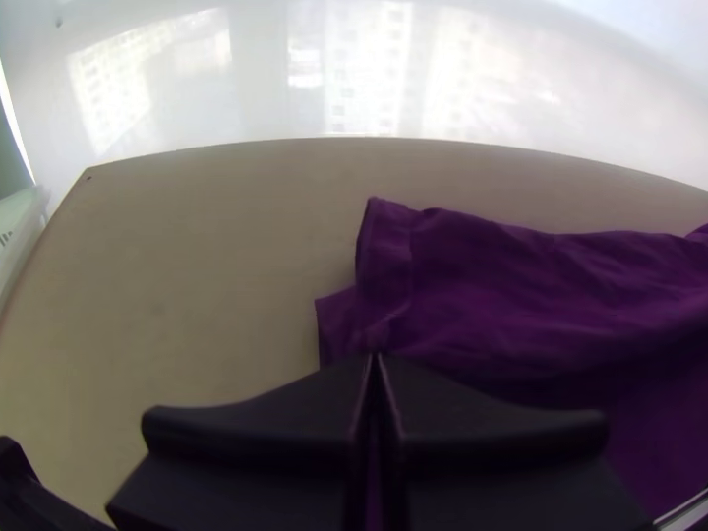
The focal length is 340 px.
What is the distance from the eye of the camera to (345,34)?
324 mm

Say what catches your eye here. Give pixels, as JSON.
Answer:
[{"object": "t-shirt", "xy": [555, 285]}]

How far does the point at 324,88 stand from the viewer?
36.7cm

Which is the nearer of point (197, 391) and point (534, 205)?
point (197, 391)

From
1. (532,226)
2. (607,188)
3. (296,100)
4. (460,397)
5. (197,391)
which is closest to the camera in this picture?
(460,397)

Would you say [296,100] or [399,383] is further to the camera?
[296,100]

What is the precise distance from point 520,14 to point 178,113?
1.479 feet

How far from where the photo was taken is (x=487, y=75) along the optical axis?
35.2 centimetres

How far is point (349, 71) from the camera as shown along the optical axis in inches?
13.91

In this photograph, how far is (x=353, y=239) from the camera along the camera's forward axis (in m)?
0.223

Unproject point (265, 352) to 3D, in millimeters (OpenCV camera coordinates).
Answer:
(-47, 45, 169)

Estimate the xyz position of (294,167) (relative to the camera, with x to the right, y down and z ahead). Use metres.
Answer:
(-0.051, -0.083, 0.278)

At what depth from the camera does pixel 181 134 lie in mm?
391

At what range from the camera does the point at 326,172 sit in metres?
0.273

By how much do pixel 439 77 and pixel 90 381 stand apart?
44.5cm

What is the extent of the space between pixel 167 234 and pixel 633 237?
1.233 feet

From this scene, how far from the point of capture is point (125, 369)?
0.155 meters

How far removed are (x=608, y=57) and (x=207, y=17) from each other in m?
0.528
